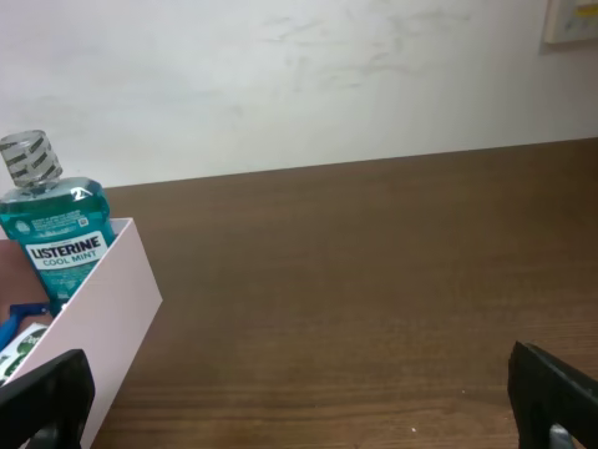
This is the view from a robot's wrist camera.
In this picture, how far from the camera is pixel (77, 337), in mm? 255 mm
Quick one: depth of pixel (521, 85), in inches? 22.5 in
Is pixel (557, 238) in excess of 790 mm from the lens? no
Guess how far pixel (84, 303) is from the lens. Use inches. 10.4 in
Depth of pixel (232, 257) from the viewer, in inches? 17.1 in
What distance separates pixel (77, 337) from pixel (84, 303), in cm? 2.2 cm
